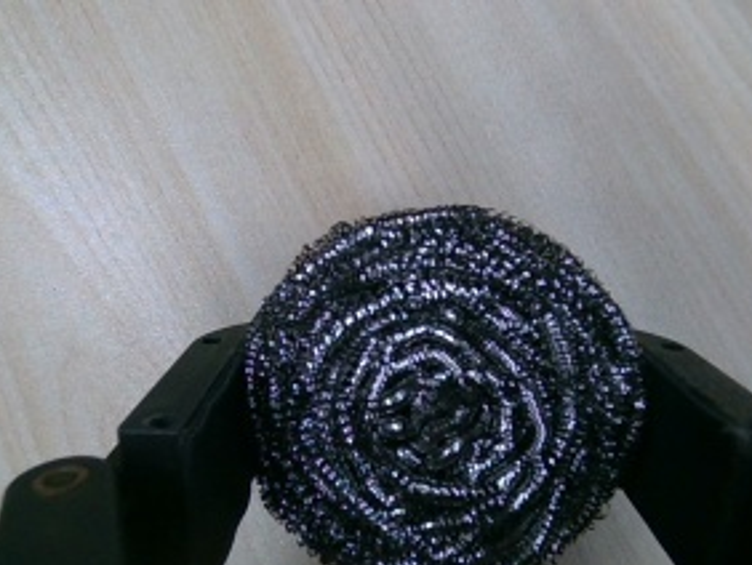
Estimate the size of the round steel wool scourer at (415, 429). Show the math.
Real span ≈ 5.3 cm
Opposite edges: (321, 556), (556, 242)
Span in pixels = √((556 - 321)² + (556 - 242)²) = 392 px
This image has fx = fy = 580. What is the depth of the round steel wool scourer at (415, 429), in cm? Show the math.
Distance = focal length · real span / span in pixels = 580 · 5.3 / 392 = 7.8 cm
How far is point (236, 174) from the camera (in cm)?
11.8
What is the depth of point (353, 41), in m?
0.119
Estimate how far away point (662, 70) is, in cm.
11.8
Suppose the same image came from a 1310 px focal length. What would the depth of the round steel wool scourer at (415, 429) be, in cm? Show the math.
Distance = focal length · real span / span in pixels = 1310 · 5.3 / 392 = 17.7 cm
